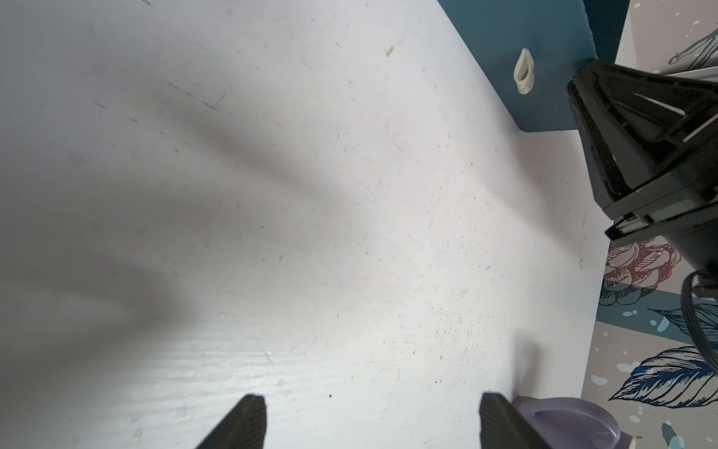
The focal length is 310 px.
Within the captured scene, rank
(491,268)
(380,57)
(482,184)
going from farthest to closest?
(491,268)
(482,184)
(380,57)

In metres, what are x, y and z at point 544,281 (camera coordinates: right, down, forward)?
(0.232, 0.067, 0.373)

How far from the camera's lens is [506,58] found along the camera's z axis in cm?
21.2

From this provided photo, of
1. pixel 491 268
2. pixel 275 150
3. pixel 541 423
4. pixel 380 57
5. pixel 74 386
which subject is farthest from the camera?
pixel 541 423

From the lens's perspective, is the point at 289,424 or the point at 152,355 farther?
the point at 289,424

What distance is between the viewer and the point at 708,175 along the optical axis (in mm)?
134

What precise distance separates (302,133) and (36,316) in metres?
0.104

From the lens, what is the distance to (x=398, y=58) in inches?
6.92

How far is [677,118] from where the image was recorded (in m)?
0.169

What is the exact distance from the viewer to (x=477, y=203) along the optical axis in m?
0.248

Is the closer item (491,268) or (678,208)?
(678,208)

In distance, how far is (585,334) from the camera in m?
0.546

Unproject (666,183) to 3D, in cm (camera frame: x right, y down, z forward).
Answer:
(15.5, -1.9, 14.8)

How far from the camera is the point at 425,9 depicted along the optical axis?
0.611 ft

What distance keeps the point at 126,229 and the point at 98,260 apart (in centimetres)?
1.1

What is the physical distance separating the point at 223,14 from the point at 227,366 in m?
0.128

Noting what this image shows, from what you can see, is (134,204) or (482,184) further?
(482,184)

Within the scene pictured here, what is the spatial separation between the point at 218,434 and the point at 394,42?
180 mm

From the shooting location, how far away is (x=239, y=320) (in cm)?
13.1

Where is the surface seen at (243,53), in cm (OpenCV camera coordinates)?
(-4.4, -6.1, 12.2)

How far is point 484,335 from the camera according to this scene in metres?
0.278

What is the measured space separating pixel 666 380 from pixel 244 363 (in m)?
0.793

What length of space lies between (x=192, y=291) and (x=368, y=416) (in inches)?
5.13
